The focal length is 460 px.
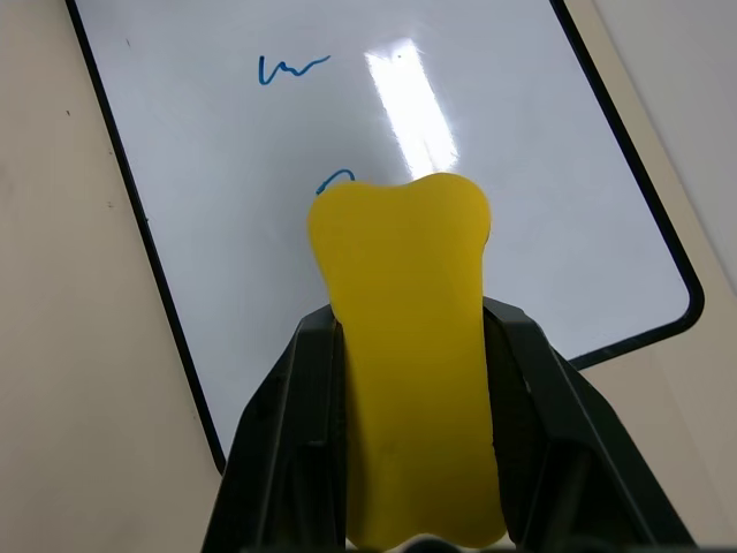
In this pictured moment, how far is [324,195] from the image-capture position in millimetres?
94

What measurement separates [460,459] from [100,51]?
9.27 inches

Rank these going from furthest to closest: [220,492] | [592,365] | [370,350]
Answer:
[592,365] → [370,350] → [220,492]

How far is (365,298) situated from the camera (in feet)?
0.271

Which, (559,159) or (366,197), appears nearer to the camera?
(366,197)

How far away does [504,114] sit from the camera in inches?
7.54

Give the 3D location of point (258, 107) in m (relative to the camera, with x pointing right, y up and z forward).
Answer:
(-0.046, 0.074, 0.200)

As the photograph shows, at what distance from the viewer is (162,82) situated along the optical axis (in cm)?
20.4

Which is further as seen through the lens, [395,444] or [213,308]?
[213,308]

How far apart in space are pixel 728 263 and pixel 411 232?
0.566 feet

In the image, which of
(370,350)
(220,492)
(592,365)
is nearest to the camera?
(220,492)

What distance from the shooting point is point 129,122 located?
20.6cm

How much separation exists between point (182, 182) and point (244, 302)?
61 mm

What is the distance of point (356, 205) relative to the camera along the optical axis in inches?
3.63

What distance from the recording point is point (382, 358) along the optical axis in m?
0.080

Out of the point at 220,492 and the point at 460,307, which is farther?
the point at 460,307

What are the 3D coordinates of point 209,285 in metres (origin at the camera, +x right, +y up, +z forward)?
(-0.068, -0.004, 0.201)

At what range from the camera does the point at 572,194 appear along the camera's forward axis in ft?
0.619

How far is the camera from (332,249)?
0.090 metres

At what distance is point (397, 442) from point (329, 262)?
0.117 ft

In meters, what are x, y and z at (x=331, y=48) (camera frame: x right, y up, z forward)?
(-0.014, 0.100, 0.199)

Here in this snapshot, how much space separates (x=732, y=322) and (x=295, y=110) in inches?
7.93

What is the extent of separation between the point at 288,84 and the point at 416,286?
0.151 metres
